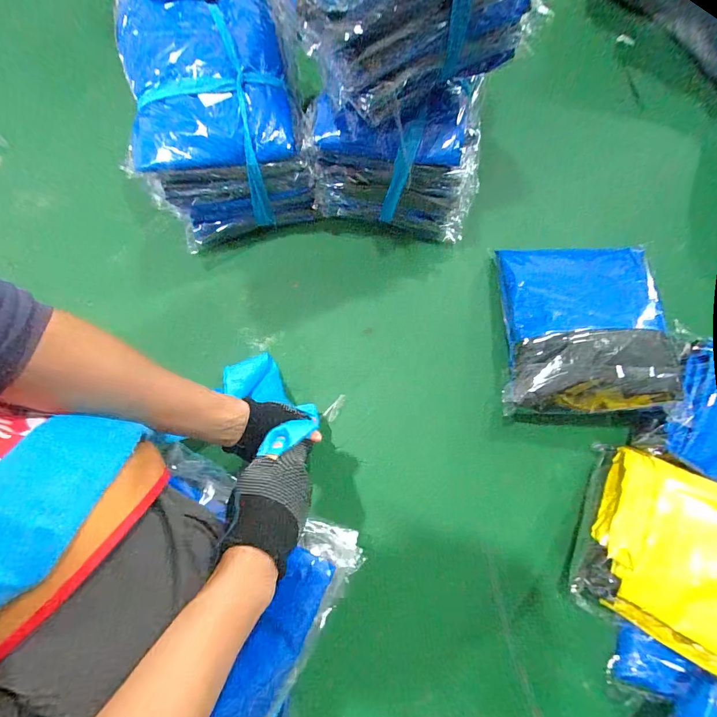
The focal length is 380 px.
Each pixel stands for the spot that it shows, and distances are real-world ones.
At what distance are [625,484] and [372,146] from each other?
524 millimetres

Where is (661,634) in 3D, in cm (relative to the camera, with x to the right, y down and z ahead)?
(32.1, 29.2, 40.2)

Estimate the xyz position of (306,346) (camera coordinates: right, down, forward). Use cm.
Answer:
(-8.3, -1.9, 61.1)

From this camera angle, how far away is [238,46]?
0.50 meters

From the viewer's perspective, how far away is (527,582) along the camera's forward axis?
51.0cm

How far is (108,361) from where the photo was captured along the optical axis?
0.34 metres

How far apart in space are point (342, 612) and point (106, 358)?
0.43 metres

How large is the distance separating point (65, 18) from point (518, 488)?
1214 mm

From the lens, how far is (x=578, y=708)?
471 millimetres

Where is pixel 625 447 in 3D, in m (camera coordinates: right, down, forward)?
(0.356, 0.118, 0.508)

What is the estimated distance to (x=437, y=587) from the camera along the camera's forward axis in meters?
0.52

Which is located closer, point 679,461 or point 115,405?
point 115,405

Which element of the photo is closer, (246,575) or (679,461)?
(246,575)

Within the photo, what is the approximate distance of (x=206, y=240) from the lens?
0.62 m

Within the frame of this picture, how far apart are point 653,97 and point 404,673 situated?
975 mm

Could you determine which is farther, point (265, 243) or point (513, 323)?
point (265, 243)

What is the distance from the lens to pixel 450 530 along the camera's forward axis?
1.768 ft

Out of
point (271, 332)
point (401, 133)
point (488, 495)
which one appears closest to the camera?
point (401, 133)

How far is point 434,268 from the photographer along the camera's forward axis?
0.64m

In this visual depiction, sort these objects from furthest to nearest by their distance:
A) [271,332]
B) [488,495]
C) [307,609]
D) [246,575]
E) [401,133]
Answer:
1. [271,332]
2. [488,495]
3. [401,133]
4. [307,609]
5. [246,575]

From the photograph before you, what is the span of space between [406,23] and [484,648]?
2.408 ft

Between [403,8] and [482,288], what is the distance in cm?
34.9

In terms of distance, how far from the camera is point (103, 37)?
0.74m
